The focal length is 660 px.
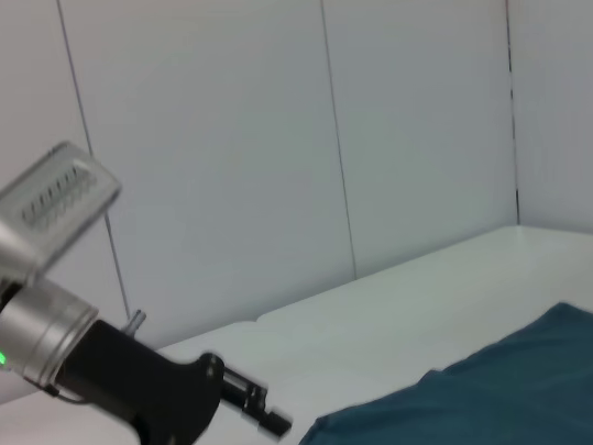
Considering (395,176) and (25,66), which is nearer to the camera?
(25,66)

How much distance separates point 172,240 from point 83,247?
0.360ft

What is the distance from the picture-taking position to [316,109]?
3.102 ft

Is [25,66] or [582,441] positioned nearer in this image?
[582,441]

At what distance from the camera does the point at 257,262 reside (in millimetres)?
939

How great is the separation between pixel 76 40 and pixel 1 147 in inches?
5.79

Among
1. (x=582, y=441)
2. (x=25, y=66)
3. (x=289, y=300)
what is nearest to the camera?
(x=582, y=441)

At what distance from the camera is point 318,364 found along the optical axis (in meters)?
0.76

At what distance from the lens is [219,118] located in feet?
2.87

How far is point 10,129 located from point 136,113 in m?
0.14

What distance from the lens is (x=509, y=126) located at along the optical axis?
45.53 inches

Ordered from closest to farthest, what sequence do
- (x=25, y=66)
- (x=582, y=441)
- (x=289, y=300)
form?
(x=582, y=441)
(x=25, y=66)
(x=289, y=300)

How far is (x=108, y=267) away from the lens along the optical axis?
83.3cm

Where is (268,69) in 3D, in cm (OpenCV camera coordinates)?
(-3.7, -20.4, 89.9)

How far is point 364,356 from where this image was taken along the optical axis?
762 millimetres

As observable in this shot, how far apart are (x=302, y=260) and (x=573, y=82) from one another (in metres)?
0.52

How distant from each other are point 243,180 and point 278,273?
0.487 feet

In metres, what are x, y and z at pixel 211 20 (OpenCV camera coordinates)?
(-0.106, -0.254, 0.850)

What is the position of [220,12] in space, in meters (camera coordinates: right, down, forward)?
(-0.095, -0.265, 0.854)

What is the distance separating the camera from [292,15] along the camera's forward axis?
905 mm

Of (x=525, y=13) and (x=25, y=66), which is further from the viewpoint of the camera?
(x=525, y=13)

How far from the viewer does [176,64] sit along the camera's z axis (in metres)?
0.83

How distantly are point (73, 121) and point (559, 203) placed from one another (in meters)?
0.79
